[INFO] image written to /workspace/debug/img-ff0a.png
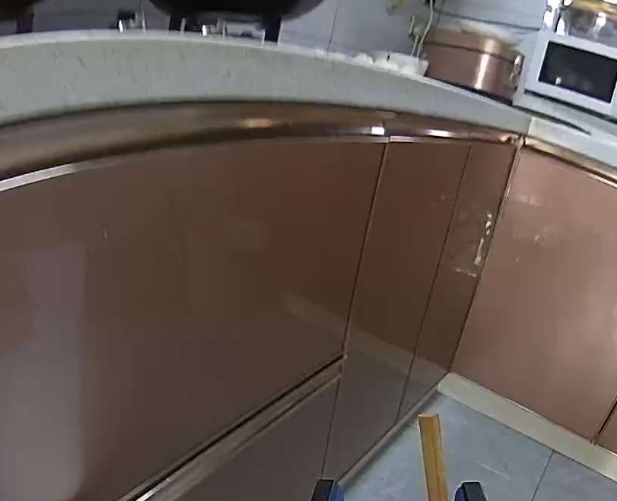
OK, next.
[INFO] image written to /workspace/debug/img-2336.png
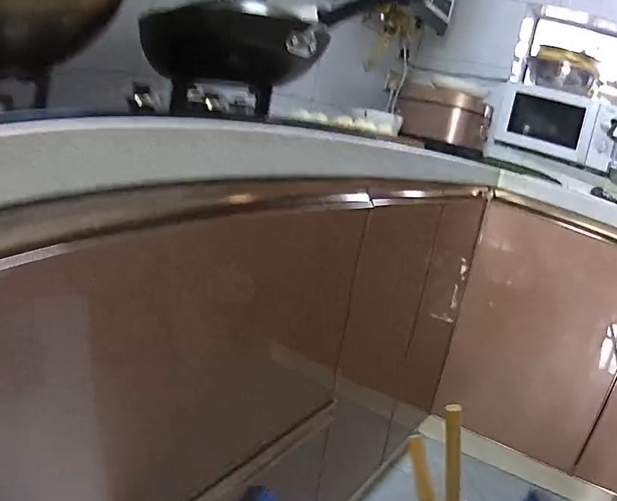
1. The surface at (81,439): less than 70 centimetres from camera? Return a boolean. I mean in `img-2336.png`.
true
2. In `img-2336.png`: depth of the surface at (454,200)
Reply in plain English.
The distance from the camera to the surface at (454,200) is 88.5 centimetres.
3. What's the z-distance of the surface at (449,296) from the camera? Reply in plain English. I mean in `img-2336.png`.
From the look of it, the surface at (449,296) is 105.1 centimetres from the camera.
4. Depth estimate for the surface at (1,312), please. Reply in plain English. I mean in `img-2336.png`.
From where the picture was taken, the surface at (1,312) is about 25.2 centimetres away.
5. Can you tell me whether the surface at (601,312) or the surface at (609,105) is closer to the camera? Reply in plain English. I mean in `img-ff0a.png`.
Comparing the surface at (601,312) with the surface at (609,105), the nearer to the camera is the surface at (601,312).
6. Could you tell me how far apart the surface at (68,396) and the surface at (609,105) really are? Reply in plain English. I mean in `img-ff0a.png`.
The distance of the surface at (68,396) from the surface at (609,105) is about 154.4 centimetres.
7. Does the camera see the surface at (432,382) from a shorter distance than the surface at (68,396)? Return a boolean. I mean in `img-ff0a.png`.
false
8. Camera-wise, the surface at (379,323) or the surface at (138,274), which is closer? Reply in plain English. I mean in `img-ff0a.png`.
Of the surface at (379,323) and the surface at (138,274), nearest the camera position is the surface at (138,274).
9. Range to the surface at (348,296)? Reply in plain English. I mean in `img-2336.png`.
The scene depth at the surface at (348,296) is 63.8 centimetres.
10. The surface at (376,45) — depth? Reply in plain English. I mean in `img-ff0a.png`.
The surface at (376,45) lies at roughly 136.6 centimetres from the camera.
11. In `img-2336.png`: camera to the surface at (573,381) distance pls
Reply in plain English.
From the look of it, the surface at (573,381) is 99.2 centimetres from the camera.
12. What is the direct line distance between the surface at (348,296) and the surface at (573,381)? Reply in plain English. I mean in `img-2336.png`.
From the surface at (348,296) to the surface at (573,381) it is 73.6 centimetres.
